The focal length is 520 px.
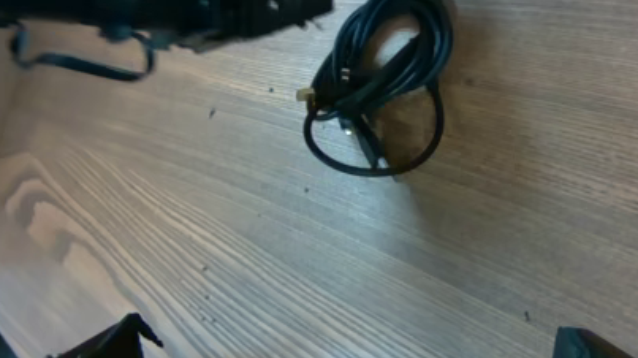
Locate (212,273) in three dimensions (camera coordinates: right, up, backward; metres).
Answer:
(-0.096, -0.086, -0.483)

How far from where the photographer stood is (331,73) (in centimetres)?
39.2

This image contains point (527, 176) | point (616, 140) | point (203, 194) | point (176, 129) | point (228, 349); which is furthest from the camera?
point (176, 129)

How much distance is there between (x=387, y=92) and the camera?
1.161 ft

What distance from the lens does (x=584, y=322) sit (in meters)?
0.279

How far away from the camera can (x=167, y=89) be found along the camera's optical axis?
58.7 centimetres

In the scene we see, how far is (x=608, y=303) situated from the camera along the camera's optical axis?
0.897ft

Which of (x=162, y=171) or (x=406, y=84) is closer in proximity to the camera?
(x=406, y=84)

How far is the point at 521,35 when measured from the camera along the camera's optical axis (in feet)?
1.084

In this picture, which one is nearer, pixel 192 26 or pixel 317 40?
pixel 192 26

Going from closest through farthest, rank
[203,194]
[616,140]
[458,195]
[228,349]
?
1. [616,140]
2. [458,195]
3. [228,349]
4. [203,194]

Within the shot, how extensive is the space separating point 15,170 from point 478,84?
738 mm

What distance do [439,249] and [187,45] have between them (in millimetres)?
210

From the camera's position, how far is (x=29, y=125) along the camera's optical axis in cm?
80.6

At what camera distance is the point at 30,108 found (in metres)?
0.815

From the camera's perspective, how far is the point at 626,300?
0.269m

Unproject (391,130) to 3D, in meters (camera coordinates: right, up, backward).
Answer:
(0.056, 0.036, -0.384)

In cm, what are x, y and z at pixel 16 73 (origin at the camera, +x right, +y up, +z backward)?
(-49.2, 17.3, -86.5)

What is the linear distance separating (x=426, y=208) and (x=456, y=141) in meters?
0.051

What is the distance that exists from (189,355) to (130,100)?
0.315m

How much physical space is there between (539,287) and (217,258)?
28.9 cm

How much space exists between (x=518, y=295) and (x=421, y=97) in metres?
0.153

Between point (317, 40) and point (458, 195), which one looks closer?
point (458, 195)
